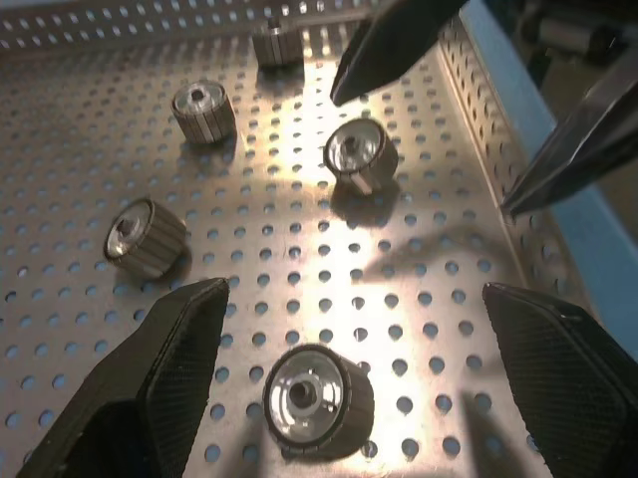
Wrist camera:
Planning a pinch grasp: is the ribbed metal roller seen at (145,243) narrower than the 2 inches finger gap? True or false? -> True
what is distance of the ribbed metal roller seen at (145,243) to the camera
Report lengths in inches. Reply in plain English. -> 7.2 inches, roughly.
